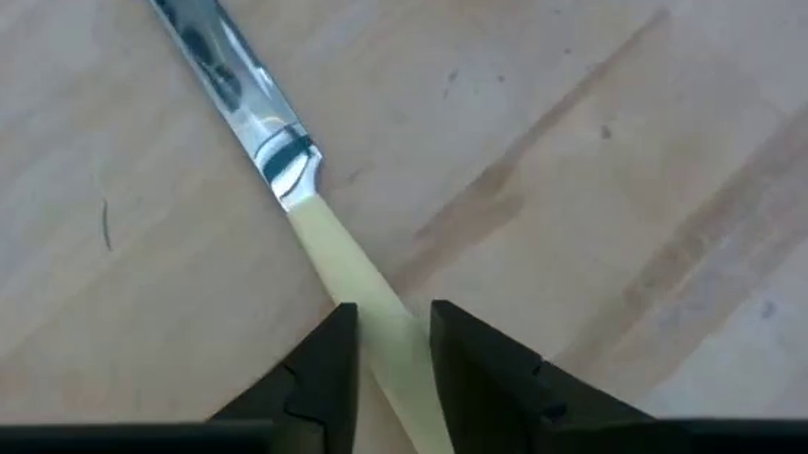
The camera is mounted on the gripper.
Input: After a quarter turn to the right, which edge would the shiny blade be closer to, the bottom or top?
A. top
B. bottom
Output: A. top
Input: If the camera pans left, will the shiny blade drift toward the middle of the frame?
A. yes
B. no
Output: A. yes
